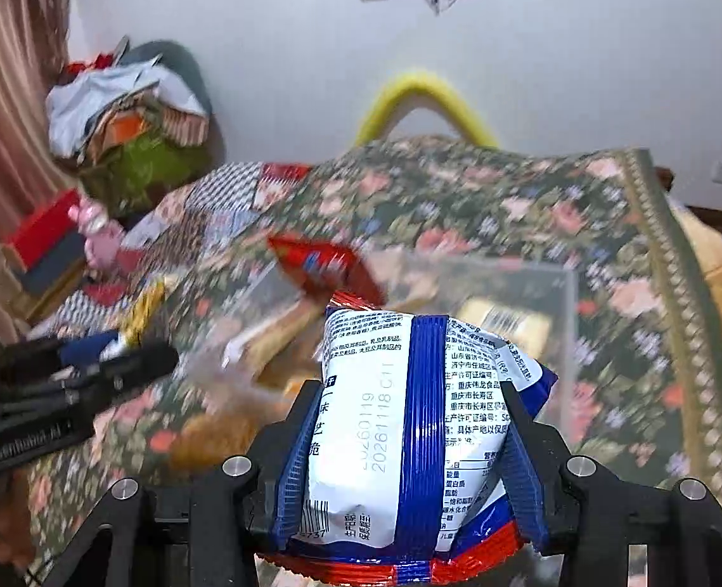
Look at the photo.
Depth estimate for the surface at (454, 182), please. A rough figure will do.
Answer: 56cm
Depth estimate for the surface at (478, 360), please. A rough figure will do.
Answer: 11cm
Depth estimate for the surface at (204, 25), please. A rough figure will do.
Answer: 124cm
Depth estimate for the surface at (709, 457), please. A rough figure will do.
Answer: 17cm
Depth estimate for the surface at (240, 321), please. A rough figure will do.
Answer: 31cm
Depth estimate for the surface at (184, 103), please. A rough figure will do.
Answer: 131cm
